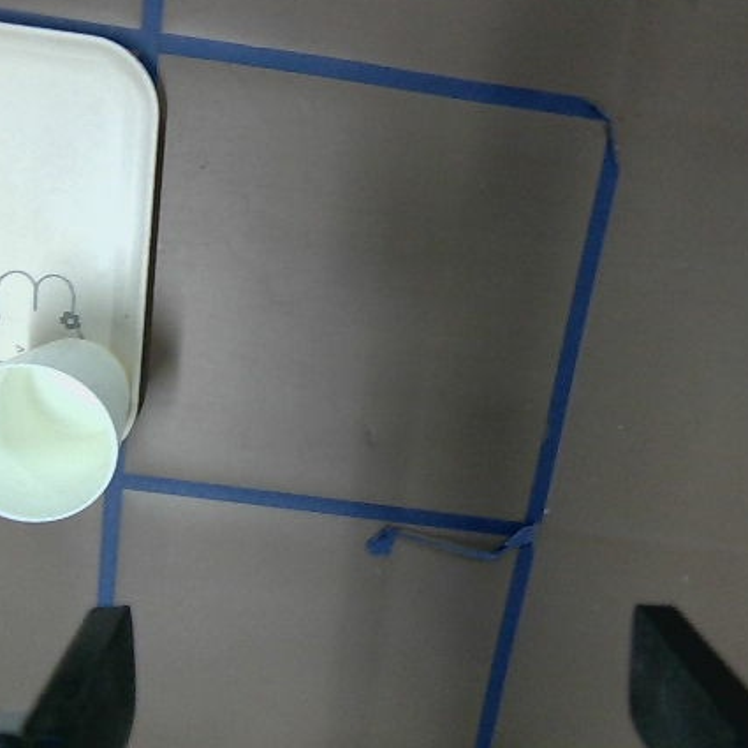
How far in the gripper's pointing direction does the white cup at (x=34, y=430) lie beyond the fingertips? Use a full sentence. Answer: The white cup at (x=34, y=430) lies ahead of the gripper tips, along the gripper axis, by 0.277 m.
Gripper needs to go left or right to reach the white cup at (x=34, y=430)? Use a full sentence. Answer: Relative to the gripper, the white cup at (x=34, y=430) is on the left.
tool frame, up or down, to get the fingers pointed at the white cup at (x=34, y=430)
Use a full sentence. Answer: To aim directly at the white cup at (x=34, y=430), the end effector must shift, in its own frame, down.
